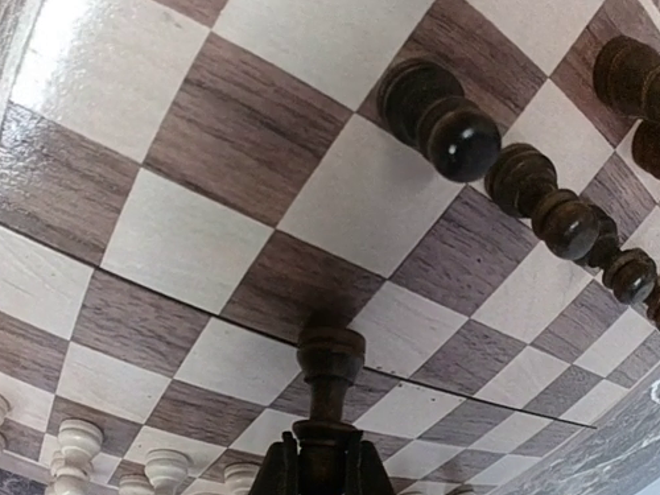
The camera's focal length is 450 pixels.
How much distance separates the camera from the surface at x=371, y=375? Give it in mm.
About 129 mm.
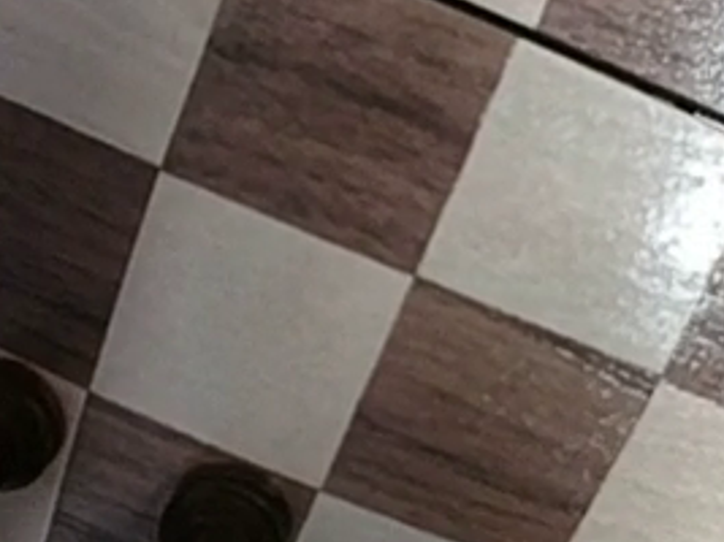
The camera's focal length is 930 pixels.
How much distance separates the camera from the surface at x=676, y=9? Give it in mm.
About 91 mm.
